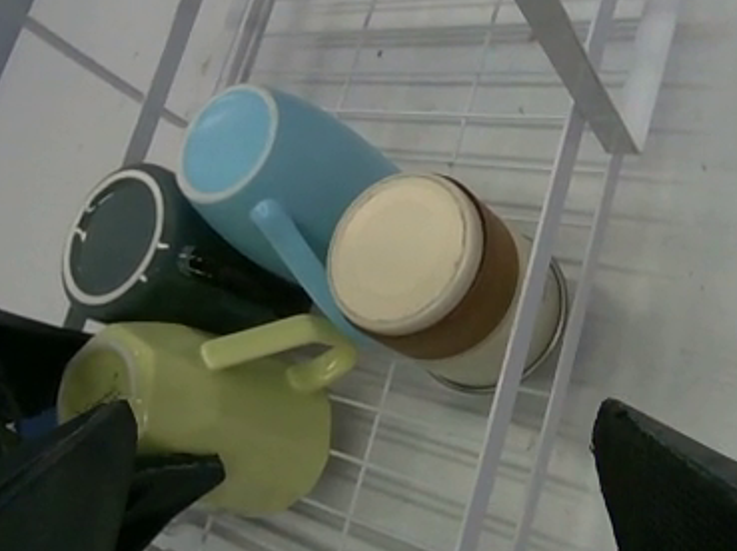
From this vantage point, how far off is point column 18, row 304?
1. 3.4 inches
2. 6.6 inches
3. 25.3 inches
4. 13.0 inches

3.

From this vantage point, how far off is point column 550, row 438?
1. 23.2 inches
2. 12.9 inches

2.

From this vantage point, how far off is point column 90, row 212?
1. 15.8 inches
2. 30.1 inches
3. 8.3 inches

1.

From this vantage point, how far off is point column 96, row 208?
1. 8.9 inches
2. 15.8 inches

2.

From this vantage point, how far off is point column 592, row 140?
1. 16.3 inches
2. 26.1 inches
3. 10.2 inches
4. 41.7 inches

1.

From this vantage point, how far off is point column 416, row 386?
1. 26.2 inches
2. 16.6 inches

2.

